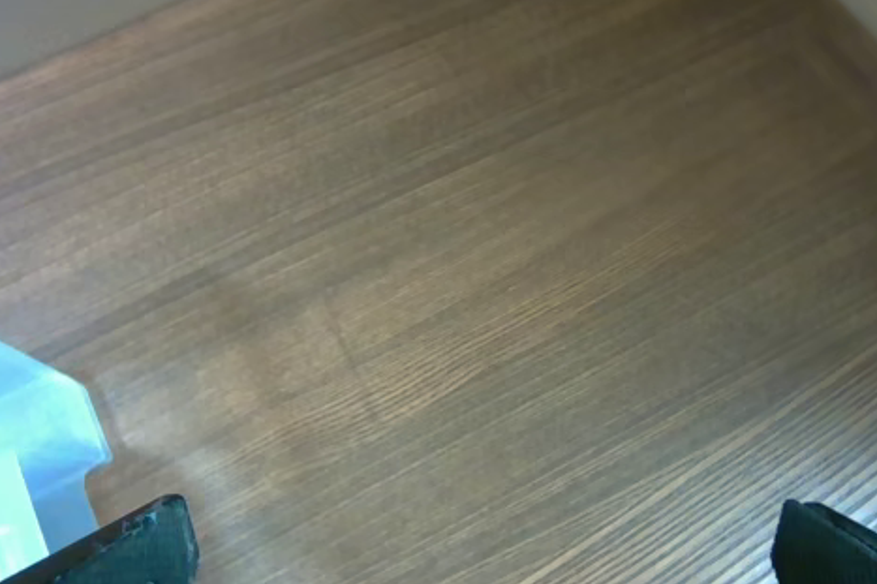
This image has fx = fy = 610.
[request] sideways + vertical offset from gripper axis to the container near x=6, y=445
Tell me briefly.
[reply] You'd move 0.224 m to the left and 0.100 m down.
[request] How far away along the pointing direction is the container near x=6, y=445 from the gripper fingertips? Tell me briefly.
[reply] 0.148 m or so.
